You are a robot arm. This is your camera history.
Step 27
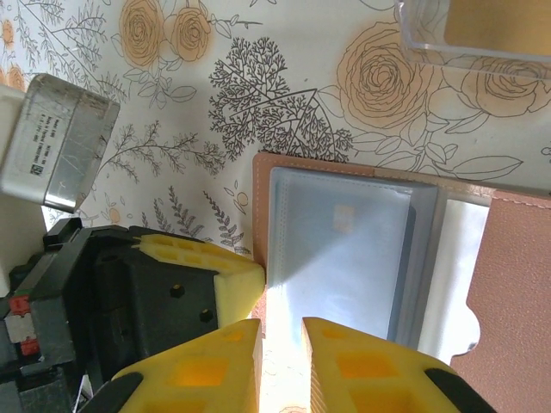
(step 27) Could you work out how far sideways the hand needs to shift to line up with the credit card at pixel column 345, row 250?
Estimate: 2.7 centimetres to the right.
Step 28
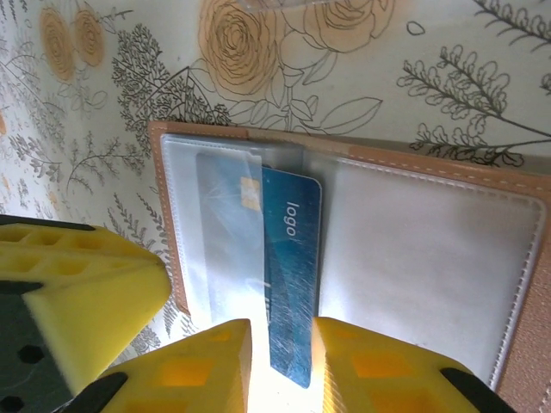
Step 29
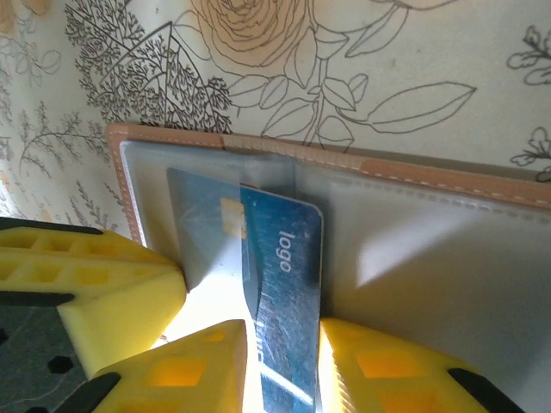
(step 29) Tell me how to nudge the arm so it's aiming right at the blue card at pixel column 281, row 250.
0.0 centimetres to the left and 2.4 centimetres up to line up with the blue card at pixel column 281, row 250.
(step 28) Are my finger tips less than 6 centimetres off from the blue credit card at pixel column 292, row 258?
yep
